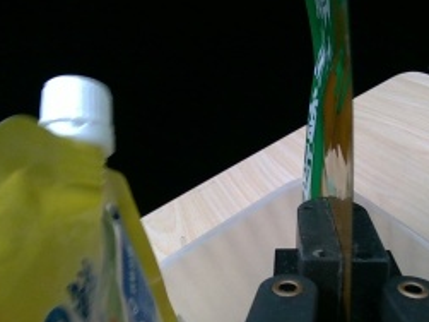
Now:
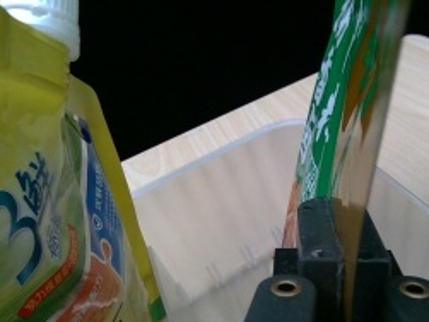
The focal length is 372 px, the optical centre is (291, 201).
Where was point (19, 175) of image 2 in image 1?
[69, 288]
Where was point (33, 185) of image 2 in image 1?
[81, 294]
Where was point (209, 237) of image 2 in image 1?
[235, 297]
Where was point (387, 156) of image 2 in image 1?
[400, 197]
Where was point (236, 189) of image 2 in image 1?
[259, 248]
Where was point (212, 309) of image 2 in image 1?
out of view
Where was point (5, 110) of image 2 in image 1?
[55, 226]
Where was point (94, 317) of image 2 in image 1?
out of view
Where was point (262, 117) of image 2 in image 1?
[272, 165]
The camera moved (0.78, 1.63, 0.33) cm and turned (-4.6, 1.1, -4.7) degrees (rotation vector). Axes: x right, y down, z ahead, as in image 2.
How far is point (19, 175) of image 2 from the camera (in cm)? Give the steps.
Match in image 1: (69, 288)
Lens distortion: small
With the camera's turn undone = (69, 288) rotated by (4.6, -1.1, 4.7) degrees = (57, 239)
Disparity in y = 239 - 175 = 64 px
Pixels from centre = 239 - 201 = 38 px
Depth = (focal length * move down - pixels from centre * move ahead) / disparity = (372 * 1.63 - 38 * 0.33) / 64 = (606.36 - 12.54) / 64 = 593.82 / 64 = 9.3 cm
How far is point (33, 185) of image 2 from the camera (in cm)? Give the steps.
Match in image 1: (81, 294)
Lens distortion: small
With the camera's turn undone = (81, 294) rotated by (4.6, -1.1, 4.7) degrees = (69, 246)
Disparity in y = 246 - 185 = 61 px
Pixels from centre = 246 - 201 = 45 px
Depth = (focal length * move down - pixels from centre * move ahead) / disparity = (372 * 1.63 - 45 * 0.33) / 61 = (606.36 - 14.85) / 61 = 591.51 / 61 = 9.7 cm
